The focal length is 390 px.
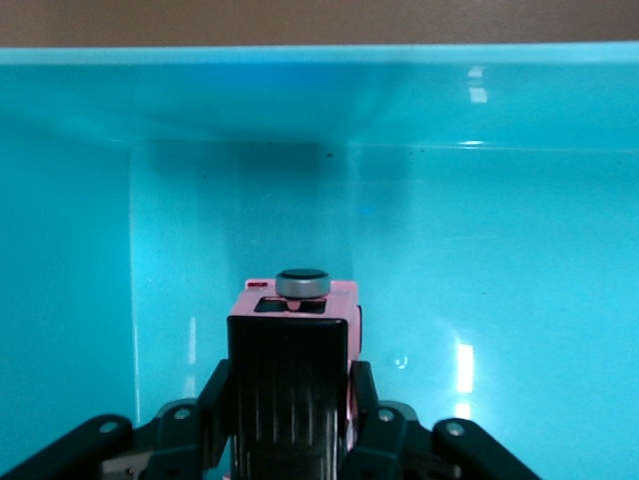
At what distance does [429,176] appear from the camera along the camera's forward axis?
0.608 ft

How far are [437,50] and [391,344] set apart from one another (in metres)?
0.143

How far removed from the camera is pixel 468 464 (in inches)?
3.72

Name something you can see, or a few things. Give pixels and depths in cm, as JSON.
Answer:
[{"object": "pink jeep toy", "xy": [300, 305], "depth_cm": 14.1}, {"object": "round grey knob", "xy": [303, 284], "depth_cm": 14.1}]

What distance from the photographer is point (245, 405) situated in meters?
0.129

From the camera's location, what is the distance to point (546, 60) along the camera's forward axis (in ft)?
0.308

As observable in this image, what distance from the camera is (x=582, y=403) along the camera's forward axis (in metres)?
0.190

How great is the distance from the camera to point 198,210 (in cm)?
20.1

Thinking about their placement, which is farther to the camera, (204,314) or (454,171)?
(204,314)

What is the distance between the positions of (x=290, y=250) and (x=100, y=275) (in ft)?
0.305

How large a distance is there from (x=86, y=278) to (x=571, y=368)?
23.7 cm

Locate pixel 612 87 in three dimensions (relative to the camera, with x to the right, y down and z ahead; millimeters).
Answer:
(82, -44, 109)

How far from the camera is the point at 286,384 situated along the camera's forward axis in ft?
0.418

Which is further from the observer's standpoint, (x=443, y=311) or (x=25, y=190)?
(x=443, y=311)

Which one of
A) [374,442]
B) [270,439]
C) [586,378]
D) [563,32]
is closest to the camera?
[374,442]

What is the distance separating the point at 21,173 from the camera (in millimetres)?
144

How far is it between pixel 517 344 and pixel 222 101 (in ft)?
0.573

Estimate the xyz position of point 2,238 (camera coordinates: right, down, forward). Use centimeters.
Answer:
(-11.5, -0.1, 13.8)
